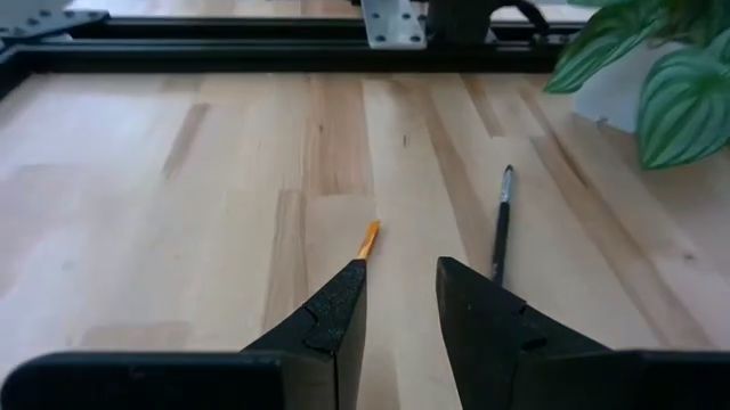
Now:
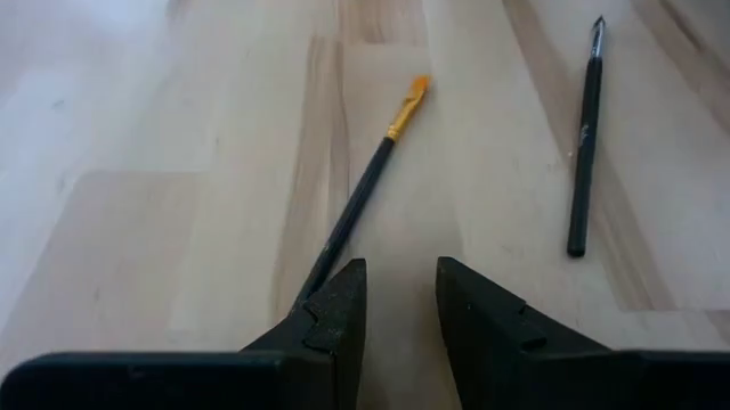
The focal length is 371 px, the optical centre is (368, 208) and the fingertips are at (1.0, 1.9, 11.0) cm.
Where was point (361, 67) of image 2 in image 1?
[321, 216]
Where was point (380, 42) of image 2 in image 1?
[336, 193]
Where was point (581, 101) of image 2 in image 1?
[493, 241]
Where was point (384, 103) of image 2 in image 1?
[341, 250]
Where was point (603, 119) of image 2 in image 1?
[511, 253]
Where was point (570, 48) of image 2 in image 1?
[487, 192]
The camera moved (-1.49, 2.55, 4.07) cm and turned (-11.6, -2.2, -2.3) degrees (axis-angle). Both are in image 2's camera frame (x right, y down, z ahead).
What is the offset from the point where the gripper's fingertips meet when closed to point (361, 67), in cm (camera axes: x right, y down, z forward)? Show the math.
In image 1: (321, 216)
Lens distortion: small
Without the rotation = (321, 216) rotated by (11.6, 2.2, 2.3) degrees = (336, 139)
Parallax in y = 139 - 67 = 72 px
Pixels from centre = 139 - 208 = -69 px
Depth = (focal length * move down - pixels from centre * move ahead) / parallax = (371 * 2.55 - (-69) * 4.07) / 72 = (946.05 - (-280.83)) / 72 = 1226.88 / 72 = 17.0 cm
Right of the camera = (x - centre x) * depth / focal length = (361 - 368) * 17.0 / 371 = -0.3 cm
Down from the camera = (y - centre y) * depth / focal length = (67 - 208) * 17.0 / 371 = -6.5 cm
Offset = (right, down, depth) - fingertips = (-0.3, -6.5, 17.0) - (1.0, 1.9, 11.0) = (-1.3, -8.4, 6.0) cm
Is that point where the fingertips would close? no
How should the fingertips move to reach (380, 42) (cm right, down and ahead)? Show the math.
In image 1: (336, 193)
Lens distortion: small
Without the rotation = (336, 193) rotated by (11.6, 2.2, 2.3) degrees = (352, 115)
Parallax in y = 115 - 42 = 73 px
Pixels from centre = 115 - 208 = -93 px
Depth = (focal length * move down - pixels from centre * move ahead) / parallax = (371 * 2.55 - (-93) * 4.07) / 73 = (946.05 - (-378.51)) / 73 = 1324.56 / 73 = 18.1 cm
Right of the camera = (x - centre x) * depth / focal length = (380 - 368) * 18.1 / 371 = 0.6 cm
Down from the camera = (y - centre y) * depth / focal length = (42 - 208) * 18.1 / 371 = -8.1 cm
Offset = (right, down, depth) - fingertips = (0.6, -8.1, 18.1) - (1.0, 1.9, 11.0) = (-0.4, -10.0, 7.1) cm
Is that point where the fingertips would close? no
